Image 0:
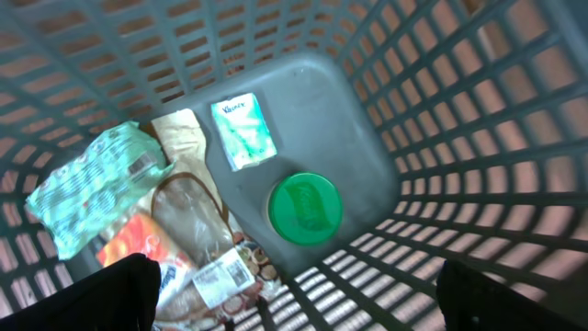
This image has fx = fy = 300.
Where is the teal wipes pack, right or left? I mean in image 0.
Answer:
left
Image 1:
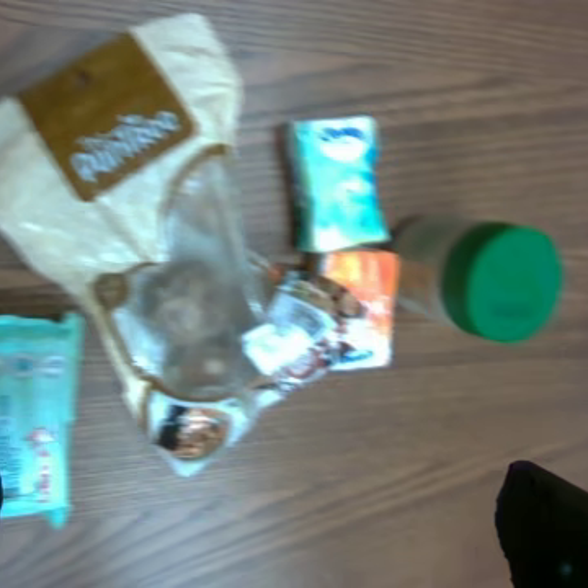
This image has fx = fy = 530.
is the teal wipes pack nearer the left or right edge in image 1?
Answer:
left
